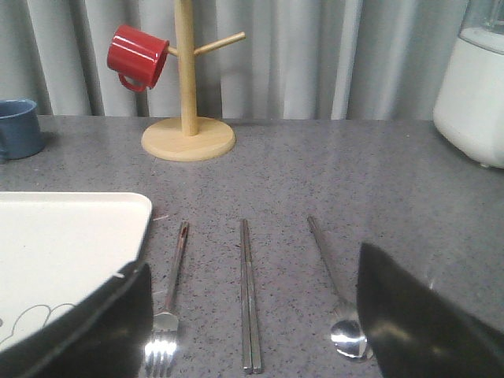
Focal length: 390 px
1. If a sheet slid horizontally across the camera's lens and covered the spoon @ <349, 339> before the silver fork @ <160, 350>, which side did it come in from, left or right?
right
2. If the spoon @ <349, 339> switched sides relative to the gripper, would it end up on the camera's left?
yes
